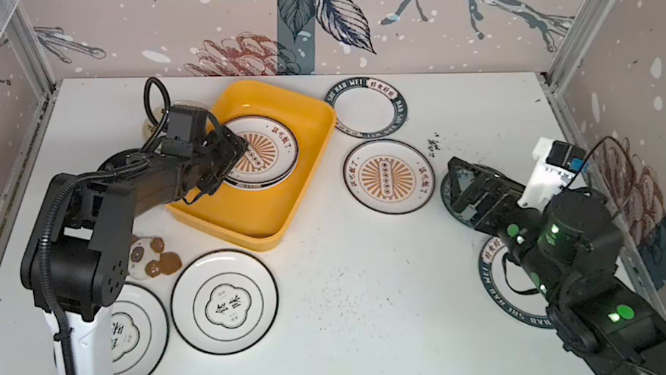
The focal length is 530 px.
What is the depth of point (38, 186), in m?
1.059
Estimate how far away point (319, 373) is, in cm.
82.5
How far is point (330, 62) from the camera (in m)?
1.244
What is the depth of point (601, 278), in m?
0.552
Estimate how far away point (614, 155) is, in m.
1.066
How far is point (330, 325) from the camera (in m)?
0.871
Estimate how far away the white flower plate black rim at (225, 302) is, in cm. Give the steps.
Opposite edges: (187, 340), (263, 264)
Real size ≈ 17.2 cm
Size in the image = √((263 - 187)² + (340 - 264)²) = 107 px
Distance from the camera = focal length × real size / size in the image = 530 × 17.2 / 107 = 85.2 cm
